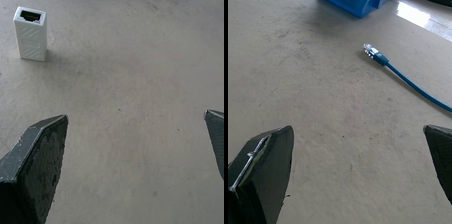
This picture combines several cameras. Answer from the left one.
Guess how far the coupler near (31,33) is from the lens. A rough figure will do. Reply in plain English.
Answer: The camera sees the coupler near (31,33) at a depth of 15 cm.
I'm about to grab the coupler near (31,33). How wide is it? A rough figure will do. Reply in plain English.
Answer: The width of the coupler near (31,33) is 2 cm.
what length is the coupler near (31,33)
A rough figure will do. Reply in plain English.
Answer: The actual length of the coupler near (31,33) is close to 4 cm.
